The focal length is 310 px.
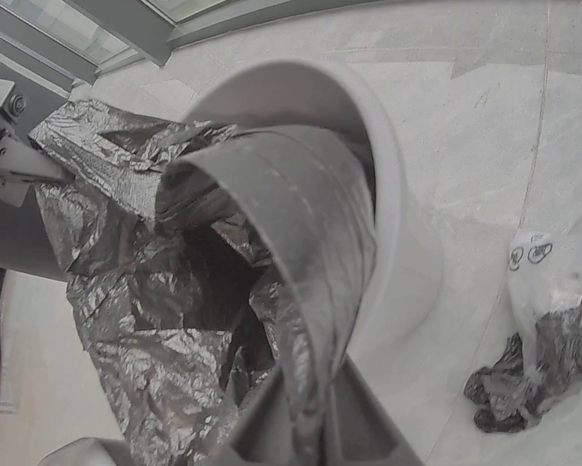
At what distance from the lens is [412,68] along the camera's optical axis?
379mm

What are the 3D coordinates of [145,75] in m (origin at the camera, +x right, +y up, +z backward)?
(-0.606, 0.616, -1.072)

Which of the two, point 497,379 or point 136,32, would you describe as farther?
point 136,32

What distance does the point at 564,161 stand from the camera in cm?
24.6

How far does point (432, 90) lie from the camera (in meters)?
0.355

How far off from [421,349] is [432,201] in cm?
16.7

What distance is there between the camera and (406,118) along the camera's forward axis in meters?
0.373

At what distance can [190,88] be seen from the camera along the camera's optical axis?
2.517ft

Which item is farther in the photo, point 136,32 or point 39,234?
point 136,32

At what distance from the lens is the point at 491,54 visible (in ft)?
1.012

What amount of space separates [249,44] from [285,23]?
0.365 ft

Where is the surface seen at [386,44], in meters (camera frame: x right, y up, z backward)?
(0.152, 0.297, -0.413)

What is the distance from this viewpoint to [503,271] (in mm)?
274

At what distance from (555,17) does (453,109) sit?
207mm

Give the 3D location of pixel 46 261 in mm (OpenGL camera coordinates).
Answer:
(-416, -63, -449)

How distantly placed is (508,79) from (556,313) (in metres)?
0.285

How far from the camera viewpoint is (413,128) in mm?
364

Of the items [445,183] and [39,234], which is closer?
[445,183]

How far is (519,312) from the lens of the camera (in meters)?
0.224

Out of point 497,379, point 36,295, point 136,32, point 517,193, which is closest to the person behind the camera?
point 497,379

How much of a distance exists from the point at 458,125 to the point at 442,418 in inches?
13.13

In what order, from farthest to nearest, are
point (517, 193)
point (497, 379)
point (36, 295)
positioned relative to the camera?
point (36, 295), point (517, 193), point (497, 379)

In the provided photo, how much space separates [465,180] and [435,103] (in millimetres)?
117
